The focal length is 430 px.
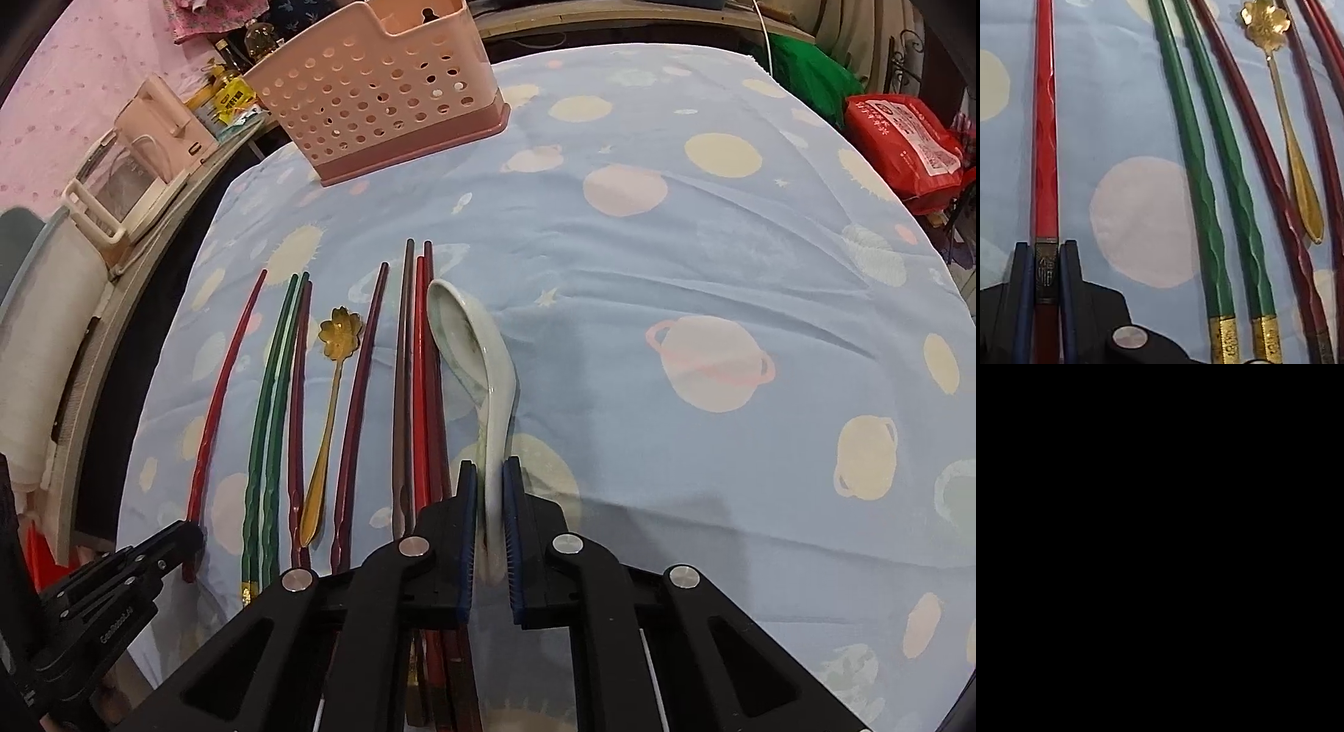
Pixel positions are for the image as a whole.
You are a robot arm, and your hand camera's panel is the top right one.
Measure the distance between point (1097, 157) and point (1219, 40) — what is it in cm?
8.2

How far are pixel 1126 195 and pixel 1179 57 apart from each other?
65 mm

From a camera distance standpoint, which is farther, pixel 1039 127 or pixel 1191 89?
pixel 1191 89

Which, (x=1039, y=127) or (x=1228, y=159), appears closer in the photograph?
(x=1039, y=127)

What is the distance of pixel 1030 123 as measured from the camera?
0.472 ft

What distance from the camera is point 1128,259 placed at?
14.0 cm

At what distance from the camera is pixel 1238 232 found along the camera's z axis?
158 mm

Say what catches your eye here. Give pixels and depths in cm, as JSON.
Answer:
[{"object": "dark red chopstick", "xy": [1258, 127], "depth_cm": 17.5}, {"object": "bright red chopstick", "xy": [1043, 68], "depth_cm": 15.0}, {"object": "gold spoon", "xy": [1265, 24], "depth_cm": 19.4}]

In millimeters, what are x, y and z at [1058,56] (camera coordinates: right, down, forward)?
(-39, -49, 157)

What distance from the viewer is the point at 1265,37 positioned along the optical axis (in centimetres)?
19.8

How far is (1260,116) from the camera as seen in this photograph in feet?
0.595

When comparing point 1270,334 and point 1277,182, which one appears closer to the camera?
point 1270,334

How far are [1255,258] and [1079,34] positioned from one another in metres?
0.111

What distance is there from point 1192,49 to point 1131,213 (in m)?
0.080

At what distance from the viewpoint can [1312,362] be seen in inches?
5.92

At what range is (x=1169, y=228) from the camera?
149mm

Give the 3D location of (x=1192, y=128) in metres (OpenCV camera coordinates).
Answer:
(0.012, -0.020, 0.163)

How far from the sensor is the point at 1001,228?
0.128m
